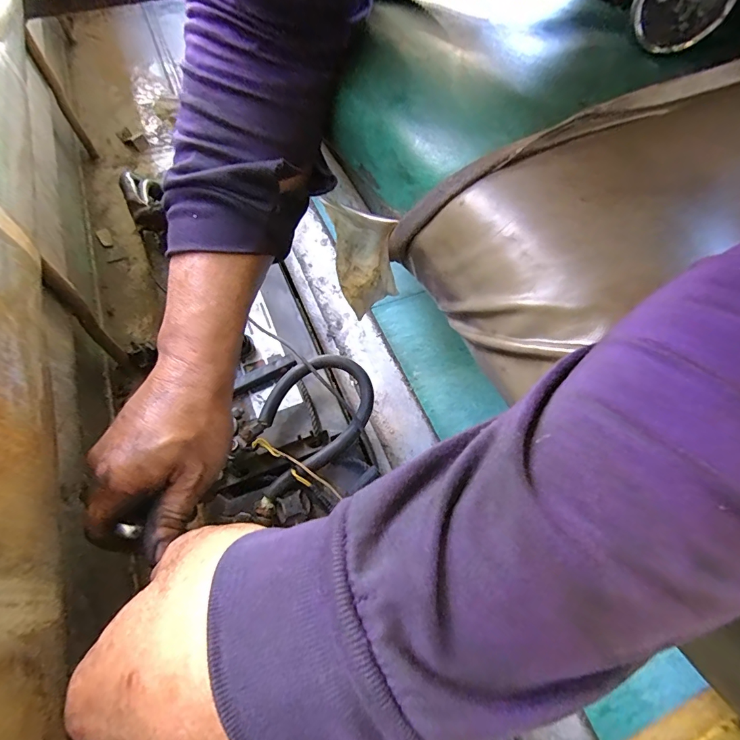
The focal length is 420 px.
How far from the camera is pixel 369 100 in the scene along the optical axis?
280mm

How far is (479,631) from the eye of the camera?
9.6 centimetres

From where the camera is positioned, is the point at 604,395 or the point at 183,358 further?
the point at 183,358

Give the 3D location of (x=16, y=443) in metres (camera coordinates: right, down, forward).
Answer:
(-0.178, 0.037, 0.208)

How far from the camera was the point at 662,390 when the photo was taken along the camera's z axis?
0.116 m

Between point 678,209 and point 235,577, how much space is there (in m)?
0.261

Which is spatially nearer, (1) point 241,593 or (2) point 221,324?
(1) point 241,593

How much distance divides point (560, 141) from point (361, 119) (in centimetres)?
13.2

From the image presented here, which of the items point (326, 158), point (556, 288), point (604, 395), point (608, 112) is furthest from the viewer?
point (326, 158)

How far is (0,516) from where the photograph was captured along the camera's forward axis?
18.3 cm

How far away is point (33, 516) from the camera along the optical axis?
199 mm

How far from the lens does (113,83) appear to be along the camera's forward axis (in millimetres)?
929

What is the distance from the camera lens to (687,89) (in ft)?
0.803

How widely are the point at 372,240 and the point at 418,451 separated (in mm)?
289

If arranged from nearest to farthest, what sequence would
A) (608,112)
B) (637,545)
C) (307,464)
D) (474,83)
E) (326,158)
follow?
1. (637,545)
2. (608,112)
3. (474,83)
4. (326,158)
5. (307,464)

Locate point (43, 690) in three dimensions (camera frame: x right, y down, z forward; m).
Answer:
(-0.133, 0.130, 0.169)

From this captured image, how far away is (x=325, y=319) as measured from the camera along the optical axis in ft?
1.993

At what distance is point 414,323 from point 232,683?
531 mm

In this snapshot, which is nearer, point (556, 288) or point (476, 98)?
point (556, 288)

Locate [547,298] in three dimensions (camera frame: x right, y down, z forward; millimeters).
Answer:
(89, -36, 209)

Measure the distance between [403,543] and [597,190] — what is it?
0.688ft

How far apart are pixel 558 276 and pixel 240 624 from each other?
0.648ft

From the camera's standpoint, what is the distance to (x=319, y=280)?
640 mm
